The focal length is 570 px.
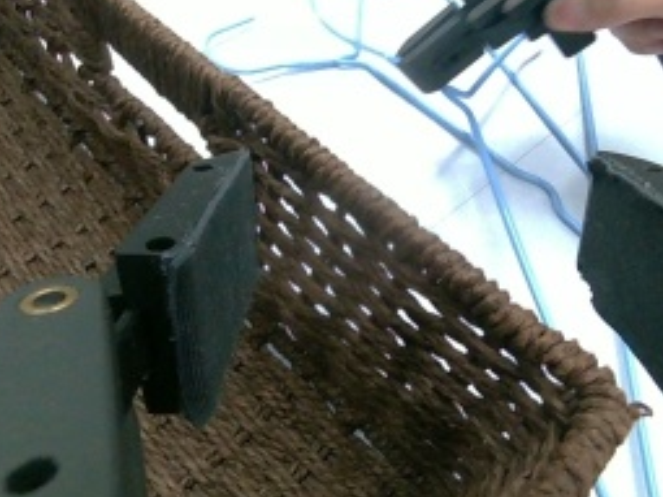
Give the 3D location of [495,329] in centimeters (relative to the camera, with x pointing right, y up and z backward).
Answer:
(4.0, -2.0, -13.5)

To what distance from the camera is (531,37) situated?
247 mm

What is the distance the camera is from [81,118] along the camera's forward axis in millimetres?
300

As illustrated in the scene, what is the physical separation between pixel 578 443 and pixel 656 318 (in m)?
0.037

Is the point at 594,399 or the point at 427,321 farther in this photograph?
the point at 427,321

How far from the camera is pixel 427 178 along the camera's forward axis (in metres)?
0.319

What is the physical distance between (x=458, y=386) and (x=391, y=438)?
6.6 centimetres

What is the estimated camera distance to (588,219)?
0.109 m

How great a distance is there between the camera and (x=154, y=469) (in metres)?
0.214

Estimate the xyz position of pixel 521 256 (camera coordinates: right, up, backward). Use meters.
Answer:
(0.101, -0.004, -0.291)

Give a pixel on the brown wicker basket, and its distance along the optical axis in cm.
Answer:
(380, 269), 16.2 cm

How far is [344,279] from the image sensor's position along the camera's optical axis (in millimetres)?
178

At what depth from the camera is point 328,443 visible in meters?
0.225

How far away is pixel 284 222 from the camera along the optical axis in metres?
0.191

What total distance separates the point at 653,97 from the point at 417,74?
0.714ft

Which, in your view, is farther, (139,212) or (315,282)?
(139,212)

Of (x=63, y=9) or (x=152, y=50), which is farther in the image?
(x=63, y=9)

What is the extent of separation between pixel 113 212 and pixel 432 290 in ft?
0.624
